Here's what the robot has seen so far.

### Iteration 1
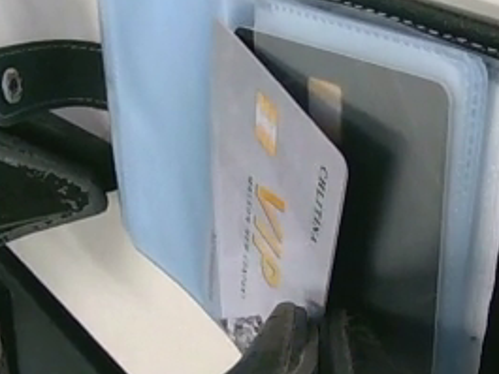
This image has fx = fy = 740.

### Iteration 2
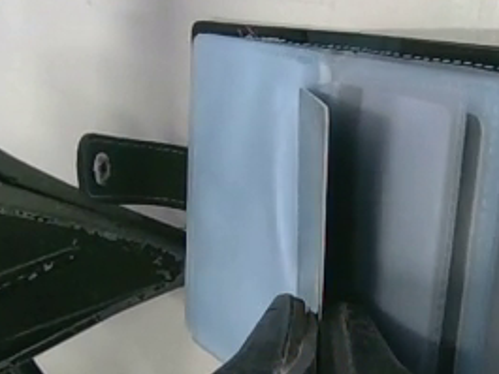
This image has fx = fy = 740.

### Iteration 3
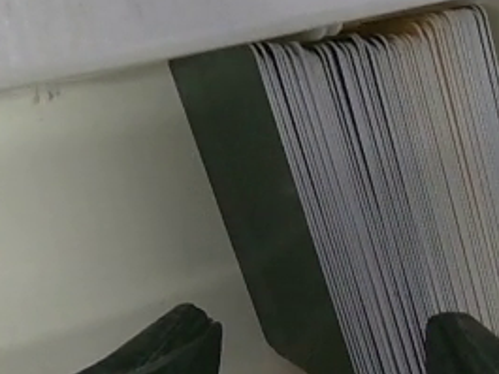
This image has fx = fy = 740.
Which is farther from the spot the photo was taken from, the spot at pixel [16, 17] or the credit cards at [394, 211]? the spot at pixel [16, 17]
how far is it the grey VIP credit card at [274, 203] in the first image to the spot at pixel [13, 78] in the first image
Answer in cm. roughly 10.6 cm
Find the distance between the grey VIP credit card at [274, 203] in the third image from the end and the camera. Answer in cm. roughly 15.1 cm
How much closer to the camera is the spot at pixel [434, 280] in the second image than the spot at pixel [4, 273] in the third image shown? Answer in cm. 5.9 cm
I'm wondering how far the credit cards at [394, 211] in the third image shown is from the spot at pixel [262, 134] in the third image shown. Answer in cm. roughly 3.2 cm
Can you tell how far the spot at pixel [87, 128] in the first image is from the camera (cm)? roughly 26.7 cm
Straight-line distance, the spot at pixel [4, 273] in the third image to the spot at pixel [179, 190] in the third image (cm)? roughly 4.8 cm
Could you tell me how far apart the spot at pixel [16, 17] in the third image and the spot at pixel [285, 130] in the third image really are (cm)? roughly 7.5 cm
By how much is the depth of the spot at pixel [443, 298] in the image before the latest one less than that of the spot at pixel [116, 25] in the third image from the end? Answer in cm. 7.7 cm
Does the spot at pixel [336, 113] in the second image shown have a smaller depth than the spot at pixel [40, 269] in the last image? yes
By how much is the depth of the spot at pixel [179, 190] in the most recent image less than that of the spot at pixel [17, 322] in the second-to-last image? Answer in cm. 3.0 cm
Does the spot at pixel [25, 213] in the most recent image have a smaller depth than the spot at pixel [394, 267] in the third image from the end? no
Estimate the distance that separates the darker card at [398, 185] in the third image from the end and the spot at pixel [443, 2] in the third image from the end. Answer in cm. roughly 3.2 cm
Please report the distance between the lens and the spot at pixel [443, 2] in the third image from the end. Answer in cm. roughly 12.3 cm
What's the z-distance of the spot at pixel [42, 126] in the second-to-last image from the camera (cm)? roughly 36.9 cm
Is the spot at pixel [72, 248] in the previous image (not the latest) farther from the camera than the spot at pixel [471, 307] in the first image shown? yes
